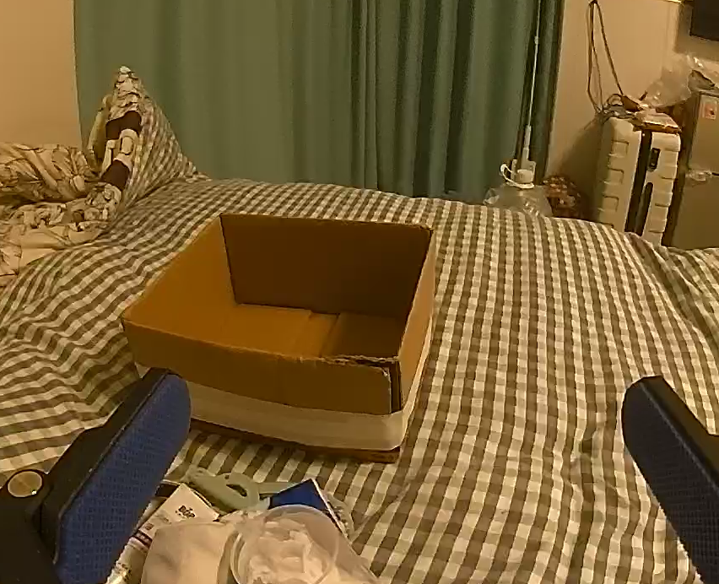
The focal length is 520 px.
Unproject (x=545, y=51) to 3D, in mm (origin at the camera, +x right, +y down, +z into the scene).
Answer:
(802, -1033, 1987)

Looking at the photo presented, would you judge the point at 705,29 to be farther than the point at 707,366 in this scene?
Yes

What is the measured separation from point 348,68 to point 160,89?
135.3 cm

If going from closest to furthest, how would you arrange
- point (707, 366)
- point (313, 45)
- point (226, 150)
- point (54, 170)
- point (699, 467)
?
point (699, 467) < point (707, 366) < point (54, 170) < point (226, 150) < point (313, 45)

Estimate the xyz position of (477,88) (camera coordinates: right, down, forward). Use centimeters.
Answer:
(52.0, -90.5, 215.9)

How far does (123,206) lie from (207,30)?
77.3cm

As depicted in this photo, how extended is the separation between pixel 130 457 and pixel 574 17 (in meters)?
2.331

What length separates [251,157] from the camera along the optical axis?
5.237 feet

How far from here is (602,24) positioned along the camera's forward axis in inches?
71.45

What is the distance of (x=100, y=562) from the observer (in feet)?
0.236

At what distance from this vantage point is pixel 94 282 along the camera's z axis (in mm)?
542

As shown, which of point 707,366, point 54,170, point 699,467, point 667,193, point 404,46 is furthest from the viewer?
point 404,46

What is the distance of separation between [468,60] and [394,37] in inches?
14.39

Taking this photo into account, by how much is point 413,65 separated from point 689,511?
7.826ft

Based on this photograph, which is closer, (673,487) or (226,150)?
(673,487)

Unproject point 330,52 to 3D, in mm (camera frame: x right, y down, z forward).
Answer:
(-136, -992, 2018)

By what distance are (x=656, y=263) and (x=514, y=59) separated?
1.781 meters

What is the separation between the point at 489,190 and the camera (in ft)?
7.778

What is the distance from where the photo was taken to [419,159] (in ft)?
7.953

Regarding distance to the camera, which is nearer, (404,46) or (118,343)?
(118,343)

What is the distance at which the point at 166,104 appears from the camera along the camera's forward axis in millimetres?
1174

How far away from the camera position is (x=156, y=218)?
74.3 centimetres

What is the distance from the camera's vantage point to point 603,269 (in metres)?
0.599
